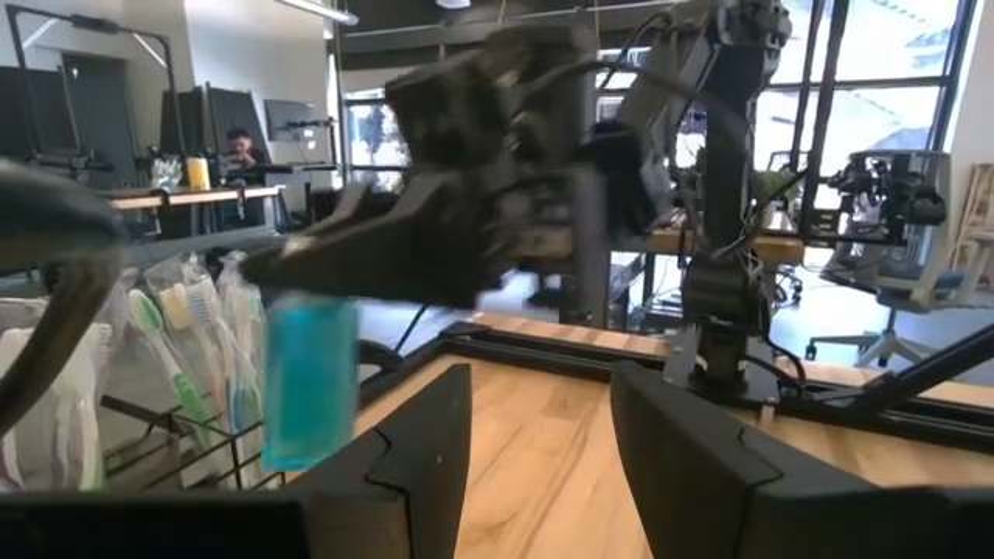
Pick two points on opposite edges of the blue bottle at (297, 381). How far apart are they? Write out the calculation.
Physical size: about 3.5 cm
Edges: (264, 381), (357, 383)
Size in the image = sqrt((357 - 264)^2 + (383 - 381)^2) = 93 px
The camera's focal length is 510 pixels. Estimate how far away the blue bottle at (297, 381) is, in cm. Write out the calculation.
Distance from the camera = focal length * physical size / size in the image = 510 * 3.5 / 93 = 19.2 cm
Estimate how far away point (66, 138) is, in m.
2.99
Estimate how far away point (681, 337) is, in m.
0.69
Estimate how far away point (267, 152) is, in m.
3.90
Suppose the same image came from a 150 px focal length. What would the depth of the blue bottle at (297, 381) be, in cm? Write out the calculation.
Distance from the camera = focal length * physical size / size in the image = 150 * 3.5 / 93 = 5.6 cm
